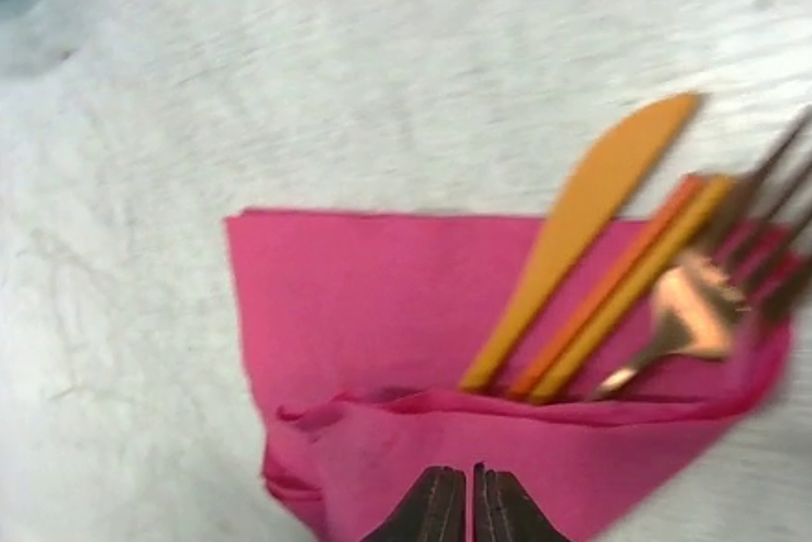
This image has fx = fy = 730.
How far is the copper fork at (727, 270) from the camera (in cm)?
15.6
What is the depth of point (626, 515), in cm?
19.4
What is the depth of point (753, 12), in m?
0.143
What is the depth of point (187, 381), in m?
0.337
